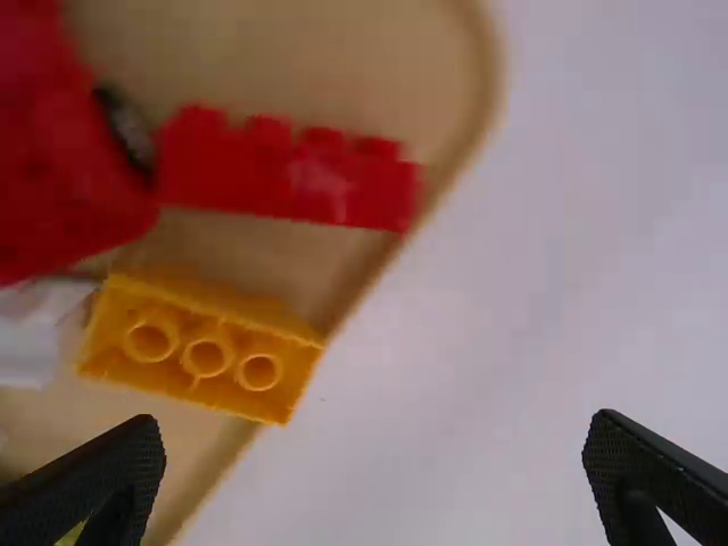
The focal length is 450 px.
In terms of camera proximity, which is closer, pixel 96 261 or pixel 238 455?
pixel 96 261

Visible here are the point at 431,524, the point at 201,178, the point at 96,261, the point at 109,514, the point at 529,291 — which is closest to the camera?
the point at 109,514

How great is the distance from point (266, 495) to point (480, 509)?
104 millimetres

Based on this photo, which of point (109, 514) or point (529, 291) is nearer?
point (109, 514)

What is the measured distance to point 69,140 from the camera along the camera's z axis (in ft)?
0.313

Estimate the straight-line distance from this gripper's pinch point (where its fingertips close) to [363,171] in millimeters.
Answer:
64

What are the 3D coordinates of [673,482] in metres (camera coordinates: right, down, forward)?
(0.047, 0.032, 0.068)

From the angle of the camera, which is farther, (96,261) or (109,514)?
(96,261)

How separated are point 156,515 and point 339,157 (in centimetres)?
15.4

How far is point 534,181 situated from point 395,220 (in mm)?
70

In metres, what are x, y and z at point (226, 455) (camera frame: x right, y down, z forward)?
(-0.055, 0.066, 0.164)

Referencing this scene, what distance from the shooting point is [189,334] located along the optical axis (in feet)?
0.417

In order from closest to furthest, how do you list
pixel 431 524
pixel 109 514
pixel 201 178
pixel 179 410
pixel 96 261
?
pixel 109 514
pixel 201 178
pixel 96 261
pixel 179 410
pixel 431 524

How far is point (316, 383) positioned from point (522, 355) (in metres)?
0.087

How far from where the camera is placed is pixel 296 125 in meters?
0.134

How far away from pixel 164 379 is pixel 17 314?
4.1 centimetres

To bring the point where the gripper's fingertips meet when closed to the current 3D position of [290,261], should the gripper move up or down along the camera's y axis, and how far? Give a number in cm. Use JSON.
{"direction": "up", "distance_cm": 4.0}

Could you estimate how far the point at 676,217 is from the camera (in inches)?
7.19

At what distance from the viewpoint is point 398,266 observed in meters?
0.160

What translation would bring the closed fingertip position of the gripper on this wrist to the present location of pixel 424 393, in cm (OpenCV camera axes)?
(2.0, 1.3, 8.7)

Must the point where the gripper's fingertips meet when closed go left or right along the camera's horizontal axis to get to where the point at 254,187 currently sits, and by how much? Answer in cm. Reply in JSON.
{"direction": "left", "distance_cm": 2.9}

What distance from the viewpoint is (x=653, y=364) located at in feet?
0.686

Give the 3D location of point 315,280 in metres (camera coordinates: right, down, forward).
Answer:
(-0.020, 0.001, 0.152)

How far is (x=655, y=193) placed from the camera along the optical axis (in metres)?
0.176

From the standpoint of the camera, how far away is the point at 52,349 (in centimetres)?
10.0

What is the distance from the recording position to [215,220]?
137mm
